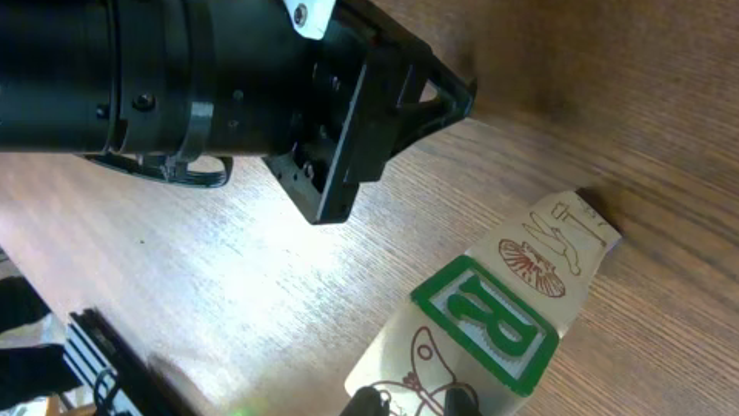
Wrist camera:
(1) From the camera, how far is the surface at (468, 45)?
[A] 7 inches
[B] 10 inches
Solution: B
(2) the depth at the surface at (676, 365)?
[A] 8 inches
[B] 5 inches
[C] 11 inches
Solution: A
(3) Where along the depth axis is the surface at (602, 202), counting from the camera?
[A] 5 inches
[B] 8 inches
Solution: B
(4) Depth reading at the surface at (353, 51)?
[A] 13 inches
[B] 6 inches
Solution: B
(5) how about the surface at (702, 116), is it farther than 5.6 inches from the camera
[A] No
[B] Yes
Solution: B
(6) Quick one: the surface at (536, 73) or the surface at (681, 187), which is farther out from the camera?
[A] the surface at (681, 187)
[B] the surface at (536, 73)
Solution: B
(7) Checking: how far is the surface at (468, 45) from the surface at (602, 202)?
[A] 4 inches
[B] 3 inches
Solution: A
